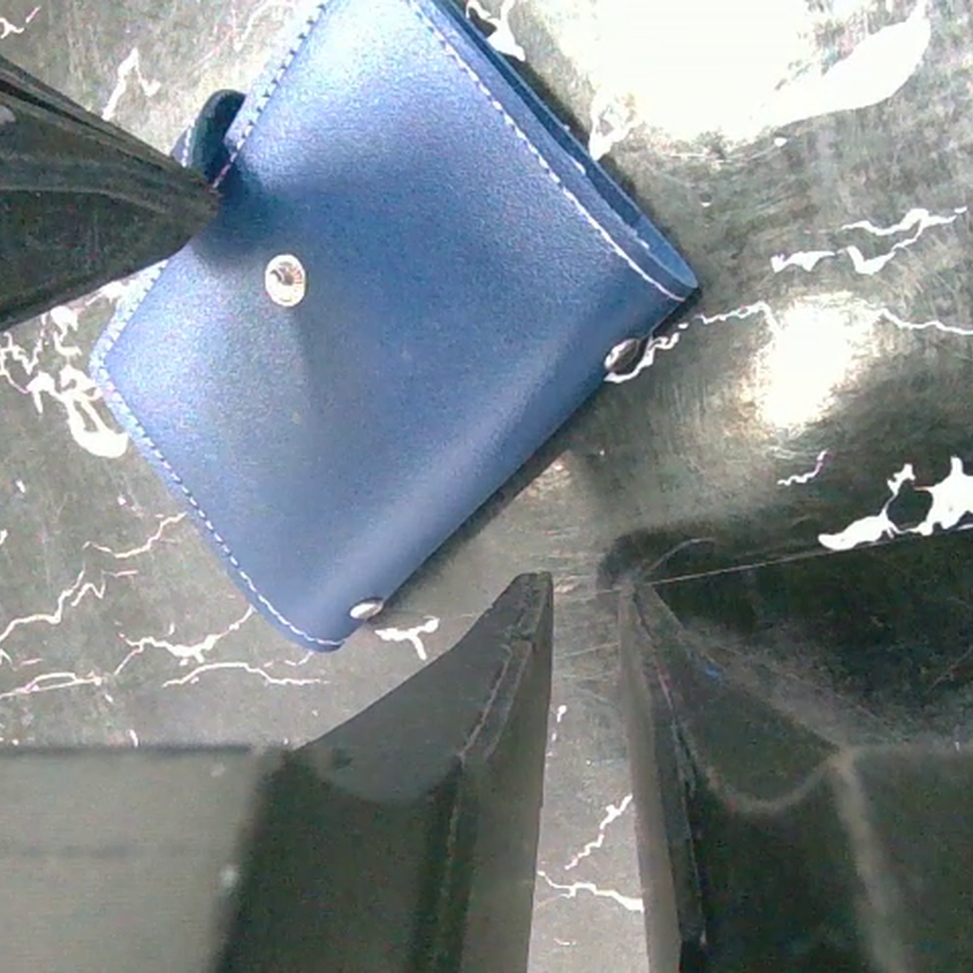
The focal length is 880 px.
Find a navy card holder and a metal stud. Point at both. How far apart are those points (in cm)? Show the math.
Navy card holder: pixel (349, 355), depth ≈ 15.1 cm
Metal stud: pixel (284, 272), depth ≈ 15.3 cm
Difference in the image plane ≈ 1.9 cm
Depth difference = 15.3 - 15.1 = 0.2 cm
Straight-line distance = √(difference in the image plane² + depth difference²) = √(1.9² + 0.2²) = 1.9 cm
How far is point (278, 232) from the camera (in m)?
0.152
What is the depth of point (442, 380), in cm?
14.4
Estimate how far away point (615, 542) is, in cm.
15.7
